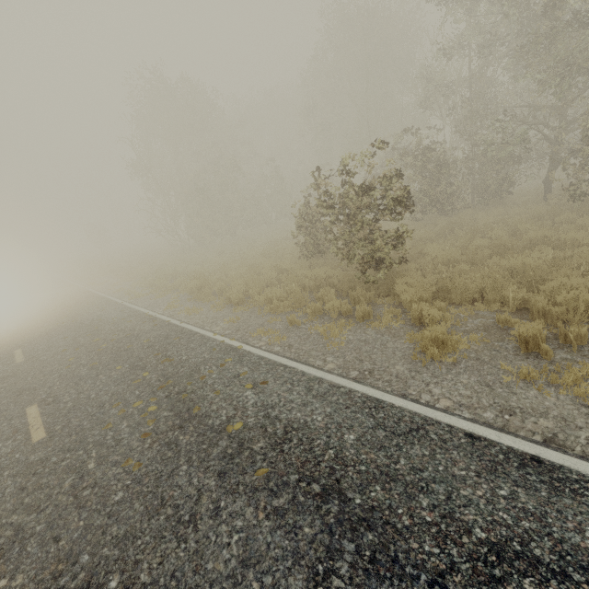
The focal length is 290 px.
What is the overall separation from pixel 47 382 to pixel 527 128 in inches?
695

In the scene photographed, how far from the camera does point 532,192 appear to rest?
16625mm

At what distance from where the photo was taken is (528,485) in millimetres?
2746

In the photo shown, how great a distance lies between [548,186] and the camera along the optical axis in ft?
48.0

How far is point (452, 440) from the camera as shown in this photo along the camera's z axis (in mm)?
3355

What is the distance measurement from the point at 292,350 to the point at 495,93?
60.9ft

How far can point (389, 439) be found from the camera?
3.51 m

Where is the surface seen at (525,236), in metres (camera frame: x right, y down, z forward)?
(7.25, -1.81, 9.27)

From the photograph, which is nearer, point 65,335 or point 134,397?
point 134,397

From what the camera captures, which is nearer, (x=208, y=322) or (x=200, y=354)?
(x=200, y=354)

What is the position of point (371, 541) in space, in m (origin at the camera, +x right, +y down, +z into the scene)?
(0.66, 2.12, 2.53)

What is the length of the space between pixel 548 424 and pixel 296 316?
549 cm

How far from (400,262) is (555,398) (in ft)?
14.7

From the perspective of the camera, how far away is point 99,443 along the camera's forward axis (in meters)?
4.38

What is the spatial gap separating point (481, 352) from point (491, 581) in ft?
11.5

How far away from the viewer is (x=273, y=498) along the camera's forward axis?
3.06 m

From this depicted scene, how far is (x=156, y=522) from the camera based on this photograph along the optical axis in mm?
3053

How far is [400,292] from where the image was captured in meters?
7.15

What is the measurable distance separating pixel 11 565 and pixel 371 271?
9619mm

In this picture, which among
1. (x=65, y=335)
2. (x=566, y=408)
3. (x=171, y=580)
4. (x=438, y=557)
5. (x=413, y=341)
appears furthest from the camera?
(x=65, y=335)

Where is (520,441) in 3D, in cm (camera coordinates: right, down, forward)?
(246, 160, 321)

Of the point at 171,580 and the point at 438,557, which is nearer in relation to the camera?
the point at 438,557

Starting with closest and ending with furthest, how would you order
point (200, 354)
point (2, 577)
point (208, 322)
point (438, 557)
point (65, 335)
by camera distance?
1. point (438, 557)
2. point (2, 577)
3. point (200, 354)
4. point (208, 322)
5. point (65, 335)
